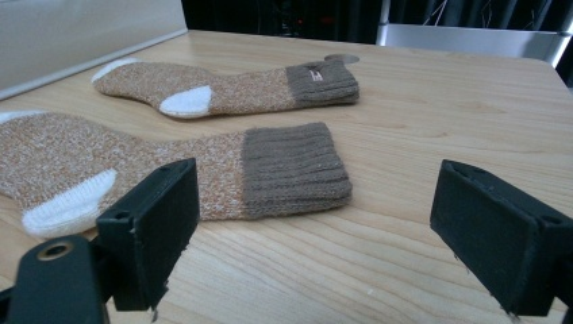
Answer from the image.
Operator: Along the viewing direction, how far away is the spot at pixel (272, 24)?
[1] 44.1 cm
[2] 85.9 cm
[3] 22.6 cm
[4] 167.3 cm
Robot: 4
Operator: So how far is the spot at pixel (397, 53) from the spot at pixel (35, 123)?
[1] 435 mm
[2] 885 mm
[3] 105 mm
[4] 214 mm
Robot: 1
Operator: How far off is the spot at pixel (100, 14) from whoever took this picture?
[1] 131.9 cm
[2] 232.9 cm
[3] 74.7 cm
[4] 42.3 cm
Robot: 4
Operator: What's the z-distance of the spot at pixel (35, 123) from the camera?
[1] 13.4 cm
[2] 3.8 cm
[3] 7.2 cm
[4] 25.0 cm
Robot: 4
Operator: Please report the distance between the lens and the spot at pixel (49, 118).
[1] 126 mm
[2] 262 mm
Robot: 2
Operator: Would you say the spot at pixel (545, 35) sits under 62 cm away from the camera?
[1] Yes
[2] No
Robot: 2
